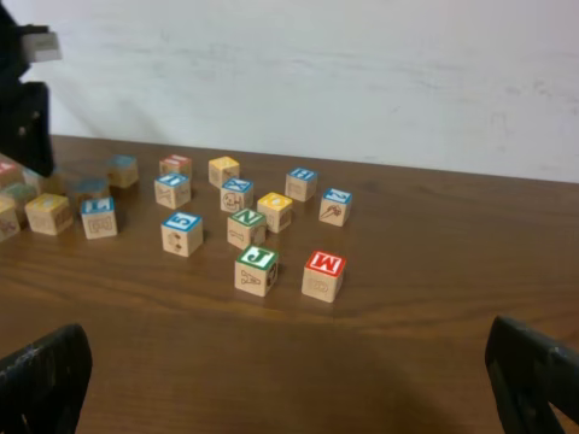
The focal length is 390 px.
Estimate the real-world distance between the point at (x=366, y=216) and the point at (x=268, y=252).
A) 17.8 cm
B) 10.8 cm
A)
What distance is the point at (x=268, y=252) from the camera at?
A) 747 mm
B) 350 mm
B)
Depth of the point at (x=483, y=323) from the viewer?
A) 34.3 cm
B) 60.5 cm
A)
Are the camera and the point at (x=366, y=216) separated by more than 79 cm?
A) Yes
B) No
B)
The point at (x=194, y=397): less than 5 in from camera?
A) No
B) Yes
A)
